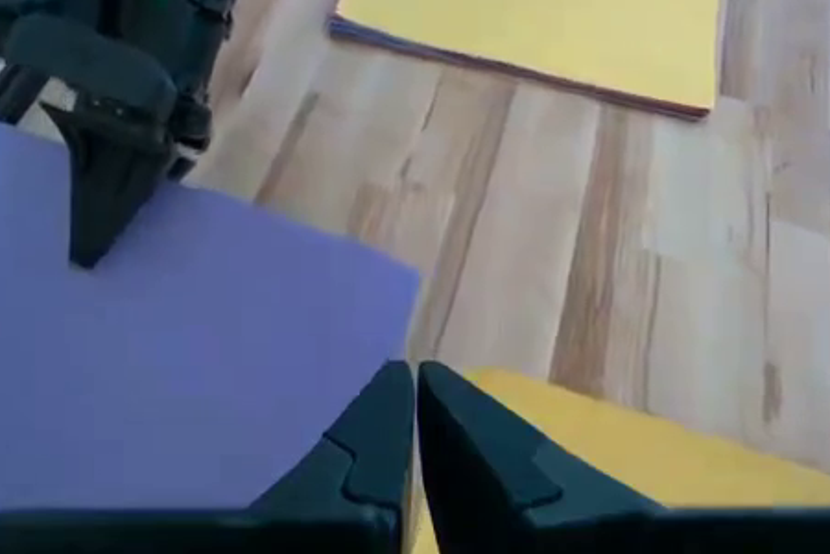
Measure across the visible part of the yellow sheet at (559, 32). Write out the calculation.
True size ≈ 28.4 cm
Edge pixels: (384, 32), (716, 32)
Size in pixels = 716 - 384 = 332 px
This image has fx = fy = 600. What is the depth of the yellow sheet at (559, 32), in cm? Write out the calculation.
Distance = focal length * true size / size in pixels = 600 * 28.4 / 332 = 51.3 cm
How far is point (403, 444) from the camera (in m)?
0.072
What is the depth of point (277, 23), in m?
0.482
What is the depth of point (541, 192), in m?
0.426
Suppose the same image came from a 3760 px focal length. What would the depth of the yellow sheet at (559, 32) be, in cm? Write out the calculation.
Distance = focal length * true size / size in pixels = 3760 * 28.4 / 332 = 321.6 cm
